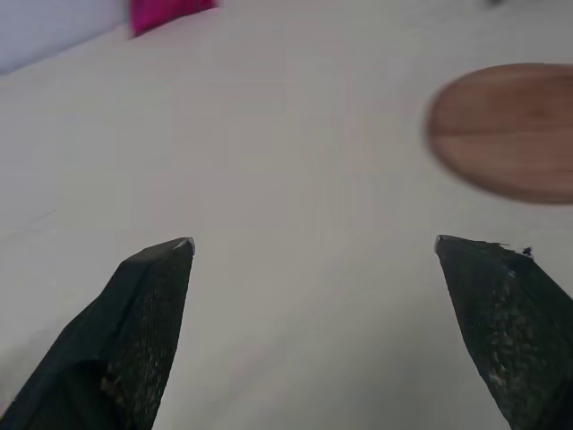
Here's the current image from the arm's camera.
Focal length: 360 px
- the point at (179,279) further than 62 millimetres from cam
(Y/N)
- Y.
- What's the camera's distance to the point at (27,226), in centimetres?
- 29.1 centimetres.
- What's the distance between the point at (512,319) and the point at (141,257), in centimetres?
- 7.8 centimetres.
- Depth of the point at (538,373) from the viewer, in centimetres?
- 6.3 centimetres.
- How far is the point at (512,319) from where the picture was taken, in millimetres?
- 69 millimetres.
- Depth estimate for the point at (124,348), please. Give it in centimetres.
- 6.1 centimetres.
